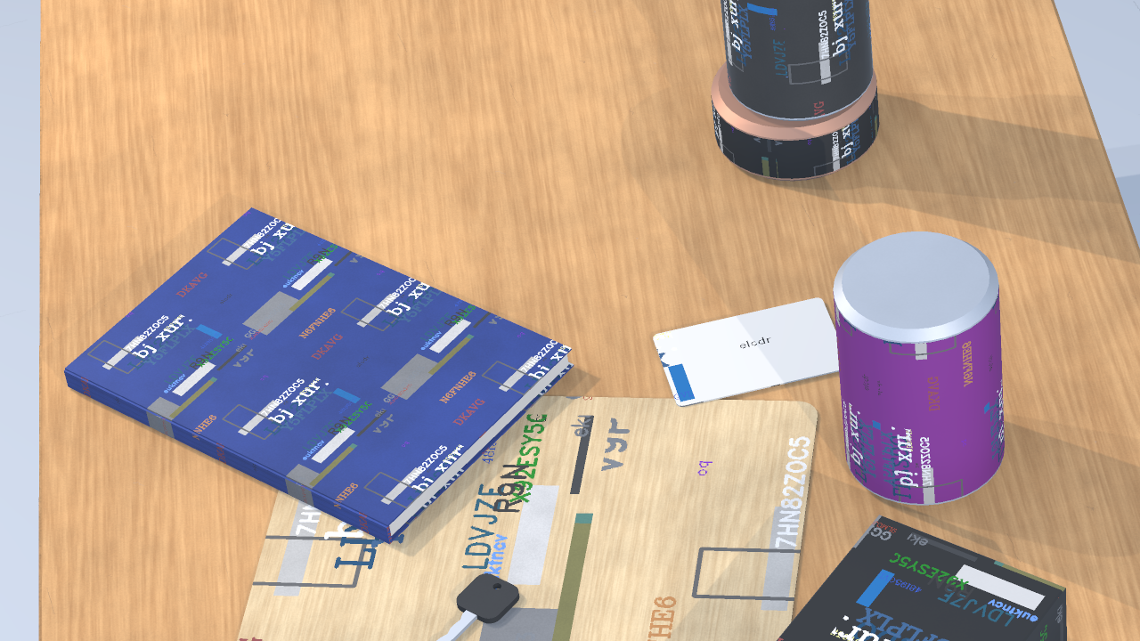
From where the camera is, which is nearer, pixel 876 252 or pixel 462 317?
pixel 876 252

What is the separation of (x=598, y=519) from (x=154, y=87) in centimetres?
42.9

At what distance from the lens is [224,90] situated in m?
1.985

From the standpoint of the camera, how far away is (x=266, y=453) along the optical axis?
175.0 cm

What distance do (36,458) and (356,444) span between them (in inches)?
46.04

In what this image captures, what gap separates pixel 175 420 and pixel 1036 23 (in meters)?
0.516

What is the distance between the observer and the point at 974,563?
5.302 feet

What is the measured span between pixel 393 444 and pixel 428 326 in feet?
0.274

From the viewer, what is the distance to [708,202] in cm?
187.4

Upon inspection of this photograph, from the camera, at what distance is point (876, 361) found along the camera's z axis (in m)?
1.640

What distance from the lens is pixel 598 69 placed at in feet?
6.446

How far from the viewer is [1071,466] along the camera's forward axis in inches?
67.17

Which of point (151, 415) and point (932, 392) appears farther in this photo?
point (151, 415)

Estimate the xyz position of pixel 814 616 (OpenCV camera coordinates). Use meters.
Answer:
(0.106, 0.129, 1.602)

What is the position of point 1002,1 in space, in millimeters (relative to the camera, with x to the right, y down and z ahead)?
(232, -171, 1972)

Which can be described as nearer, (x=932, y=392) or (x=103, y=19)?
(x=932, y=392)

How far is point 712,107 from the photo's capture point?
1.931 m
